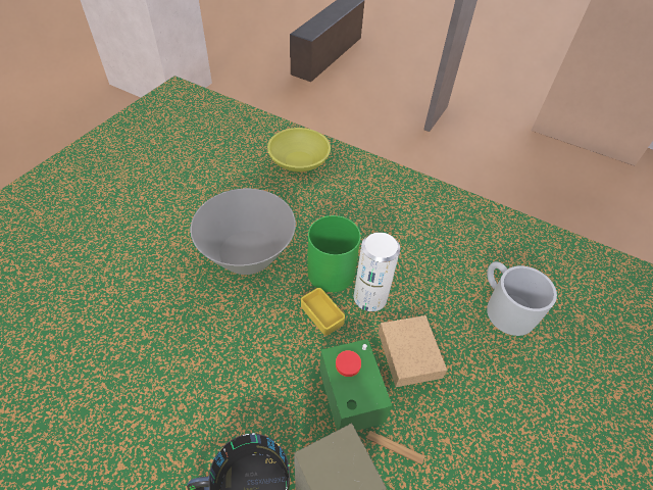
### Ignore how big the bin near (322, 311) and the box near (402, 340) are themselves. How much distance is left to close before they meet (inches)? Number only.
2

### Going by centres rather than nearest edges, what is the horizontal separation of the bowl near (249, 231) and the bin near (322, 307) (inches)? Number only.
7

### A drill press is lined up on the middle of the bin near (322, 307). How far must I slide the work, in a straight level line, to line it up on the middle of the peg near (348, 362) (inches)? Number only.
5

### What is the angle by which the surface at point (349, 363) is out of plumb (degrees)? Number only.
90

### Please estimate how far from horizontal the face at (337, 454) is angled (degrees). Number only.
0

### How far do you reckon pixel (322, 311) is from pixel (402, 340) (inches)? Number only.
5

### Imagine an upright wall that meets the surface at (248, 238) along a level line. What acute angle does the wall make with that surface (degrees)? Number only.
90

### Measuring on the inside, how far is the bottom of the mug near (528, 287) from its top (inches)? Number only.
3

